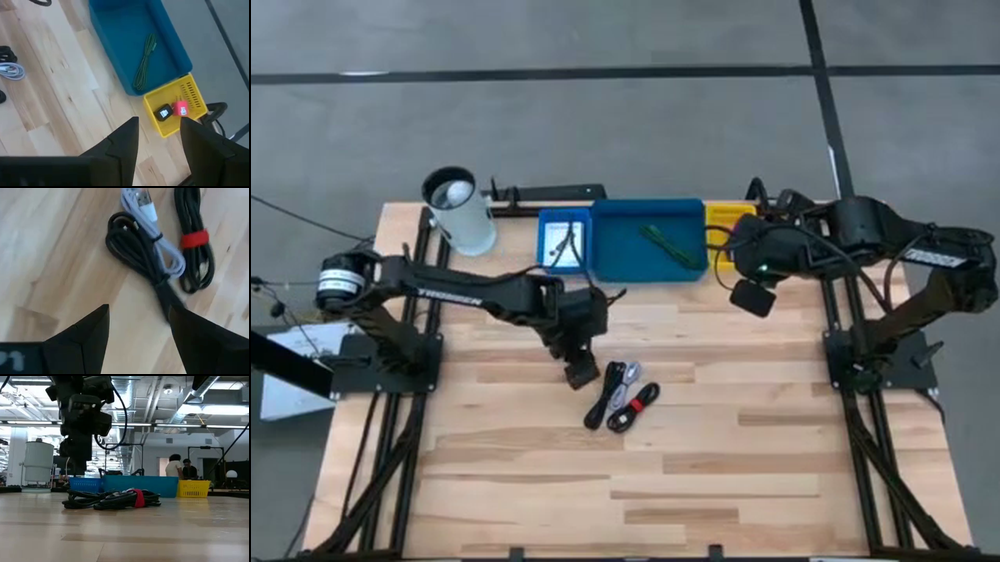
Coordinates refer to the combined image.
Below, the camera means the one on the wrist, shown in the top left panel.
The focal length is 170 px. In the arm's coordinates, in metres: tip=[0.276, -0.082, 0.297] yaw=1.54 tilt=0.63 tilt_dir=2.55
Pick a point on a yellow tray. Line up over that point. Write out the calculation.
Yellow tray: at (193, 95)
Spot straight below the gripper: (101, 122)
Offset right in the image ≈ 0.240 m
Offset up in the image ≈ 0.073 m
Image right, in the arm's axes = (cos(yaw), sin(yaw)) = (cos(1.54), sin(1.54)) = (0.031, 1.000)
Image up, in the arm's axes = (-sin(yaw), cos(yaw)) = (-1.000, 0.031)
Move = offset right * image right + offset up * image up = 0.240 * (0.031, 1.000) + 0.073 * (-1.000, 0.031) = (-0.066, 0.242) m
New position = tip + move = (0.276, -0.082) + (-0.066, 0.242) = (0.210, 0.160) m
Distance to move = sqrt((-0.066)^2 + 0.242^2) = 0.251 m
Lined up before the move (within 0.02 m)? 0.251 >= 0.02, so no
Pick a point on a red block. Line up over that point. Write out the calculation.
Red block: at (180, 109)
Spot straight below the gripper: (101, 122)
Offset right in the image ≈ 0.199 m
Offset up in the image ≈ 0.035 m
Image right, in the arm's axes = (cos(yaw), sin(yaw)) = (cos(1.54), sin(1.54)) = (0.031, 1.000)
Image up, in the arm's axes = (-sin(yaw), cos(yaw)) = (-1.000, 0.031)
Move = offset right * image right + offset up * image up = 0.199 * (0.031, 1.000) + 0.035 * (-1.000, 0.031) = (-0.029, 0.200) m
New position = tip + move = (0.276, -0.082) + (-0.029, 0.200) = (0.247, 0.118) m
Distance to move = sqrt((-0.029)^2 + 0.200^2) = 0.202 m
Lined up before the move (within 0.02 m)? 0.202 >= 0.02, so no
